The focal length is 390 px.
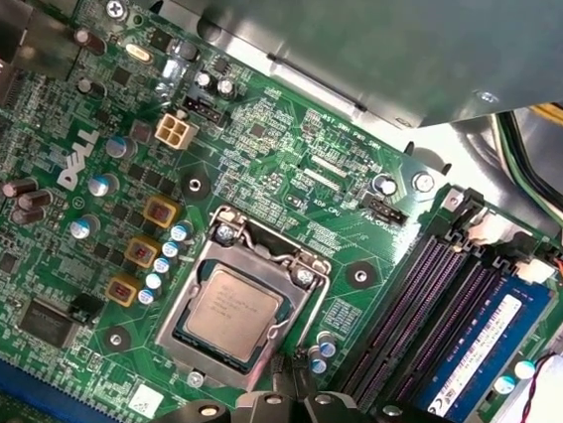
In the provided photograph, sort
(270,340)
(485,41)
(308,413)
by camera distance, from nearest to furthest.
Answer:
(485,41)
(308,413)
(270,340)

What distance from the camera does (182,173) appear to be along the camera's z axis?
0.154m

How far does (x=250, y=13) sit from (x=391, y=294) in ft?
0.372

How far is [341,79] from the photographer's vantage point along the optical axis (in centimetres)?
13.5

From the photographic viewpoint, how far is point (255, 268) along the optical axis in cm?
15.4

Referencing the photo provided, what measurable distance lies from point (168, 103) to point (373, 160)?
0.269ft

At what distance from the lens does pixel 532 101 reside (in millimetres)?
76

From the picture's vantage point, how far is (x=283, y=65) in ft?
0.505

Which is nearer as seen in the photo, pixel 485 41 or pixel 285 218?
pixel 485 41

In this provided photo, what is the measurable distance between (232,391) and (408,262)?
0.091m

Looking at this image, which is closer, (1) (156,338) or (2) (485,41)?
(2) (485,41)

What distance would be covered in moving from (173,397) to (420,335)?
0.355 feet

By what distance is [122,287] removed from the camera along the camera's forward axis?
0.505 feet

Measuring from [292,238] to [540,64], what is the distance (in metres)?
0.107

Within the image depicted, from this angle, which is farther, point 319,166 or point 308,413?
point 319,166

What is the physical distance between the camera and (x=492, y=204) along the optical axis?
0.158m

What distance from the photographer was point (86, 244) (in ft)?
0.521

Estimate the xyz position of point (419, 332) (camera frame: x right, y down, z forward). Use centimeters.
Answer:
(5.6, 4.9, 15.9)

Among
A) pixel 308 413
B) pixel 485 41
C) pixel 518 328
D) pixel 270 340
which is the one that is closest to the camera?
pixel 485 41

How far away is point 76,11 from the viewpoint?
0.476 ft

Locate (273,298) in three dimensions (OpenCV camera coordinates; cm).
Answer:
(-0.3, 3.4, 15.5)

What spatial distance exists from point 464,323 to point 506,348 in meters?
0.020

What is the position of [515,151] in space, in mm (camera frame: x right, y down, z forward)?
(83, -21, 142)
